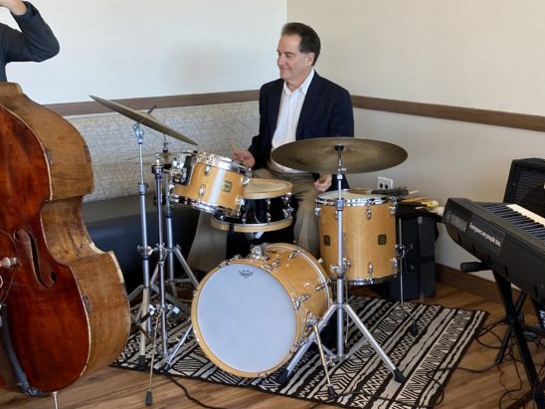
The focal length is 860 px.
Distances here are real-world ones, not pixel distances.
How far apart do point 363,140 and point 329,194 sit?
1.06 feet

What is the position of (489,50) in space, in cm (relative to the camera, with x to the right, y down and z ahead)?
(105, -74, 408)

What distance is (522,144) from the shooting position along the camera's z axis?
4.00 meters

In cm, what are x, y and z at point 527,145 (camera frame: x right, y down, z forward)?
(120, -28, 398)

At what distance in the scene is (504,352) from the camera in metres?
3.46

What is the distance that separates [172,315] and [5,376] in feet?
4.13

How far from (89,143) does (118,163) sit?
20cm

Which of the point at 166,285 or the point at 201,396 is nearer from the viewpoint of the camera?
the point at 201,396

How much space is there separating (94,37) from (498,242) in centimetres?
295

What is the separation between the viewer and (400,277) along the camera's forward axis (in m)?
4.26

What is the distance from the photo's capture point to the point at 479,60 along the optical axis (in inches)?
163

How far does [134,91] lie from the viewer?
4835mm

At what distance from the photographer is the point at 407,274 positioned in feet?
14.1

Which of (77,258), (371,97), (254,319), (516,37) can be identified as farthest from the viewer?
(371,97)

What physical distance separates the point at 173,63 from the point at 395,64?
1.28m

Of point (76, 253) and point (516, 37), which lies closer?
point (76, 253)

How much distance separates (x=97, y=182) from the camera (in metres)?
4.54

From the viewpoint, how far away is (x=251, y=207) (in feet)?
11.7

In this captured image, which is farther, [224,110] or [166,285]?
[224,110]

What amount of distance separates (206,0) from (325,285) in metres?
2.31

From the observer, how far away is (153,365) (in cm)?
359

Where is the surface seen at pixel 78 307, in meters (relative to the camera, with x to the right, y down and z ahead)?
(-0.60, 0.32, 2.70)

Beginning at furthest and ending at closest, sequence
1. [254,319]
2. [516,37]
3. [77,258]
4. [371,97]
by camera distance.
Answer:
1. [371,97]
2. [516,37]
3. [254,319]
4. [77,258]
